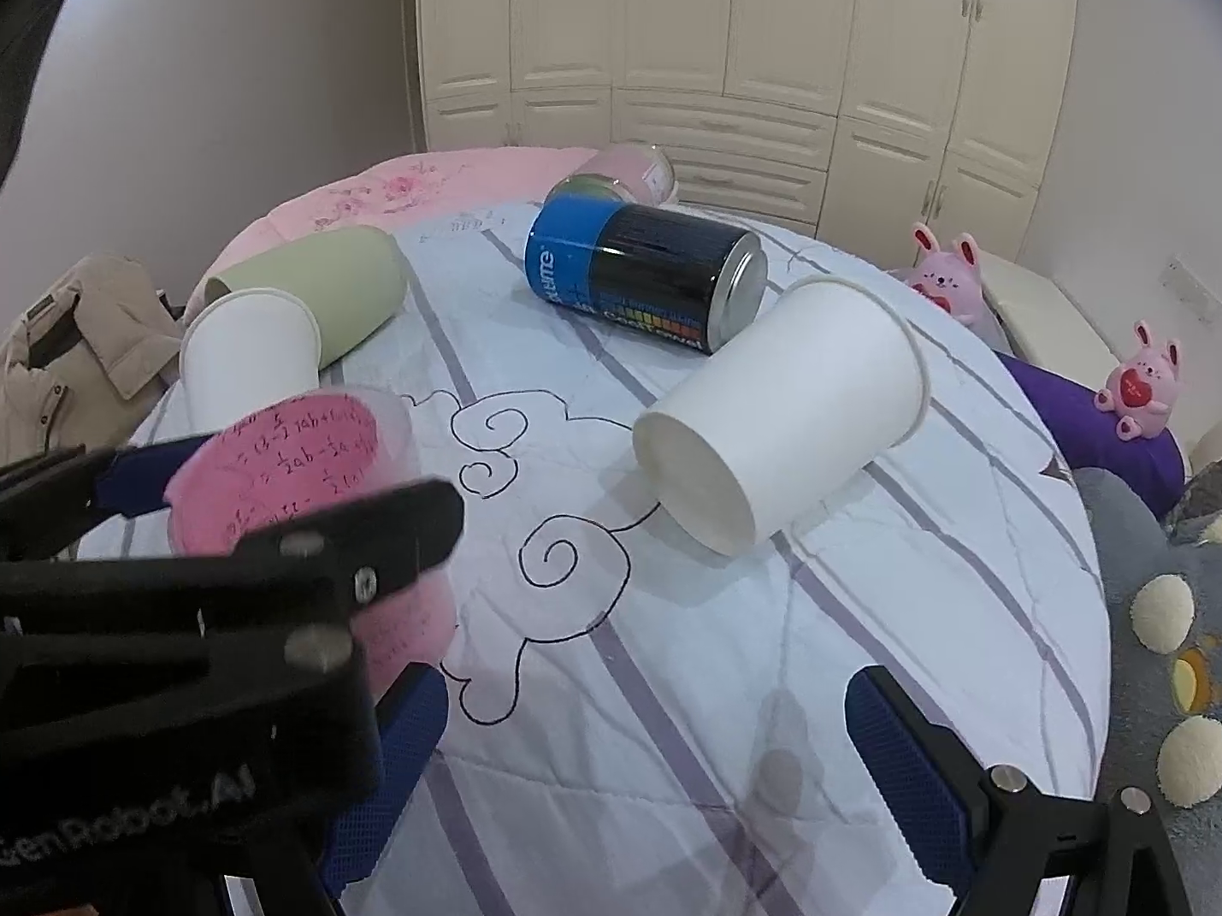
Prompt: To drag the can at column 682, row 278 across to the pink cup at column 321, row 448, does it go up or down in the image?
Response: down

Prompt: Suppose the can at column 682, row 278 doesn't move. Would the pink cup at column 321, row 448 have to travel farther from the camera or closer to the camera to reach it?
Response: farther

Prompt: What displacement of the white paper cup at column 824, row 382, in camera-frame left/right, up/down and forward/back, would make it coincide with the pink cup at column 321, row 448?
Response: left 0.131 metres, down 0.024 metres and back 0.036 metres

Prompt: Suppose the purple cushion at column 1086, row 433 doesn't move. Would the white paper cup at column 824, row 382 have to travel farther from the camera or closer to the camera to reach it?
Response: farther

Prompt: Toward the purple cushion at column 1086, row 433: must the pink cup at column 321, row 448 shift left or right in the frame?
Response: right

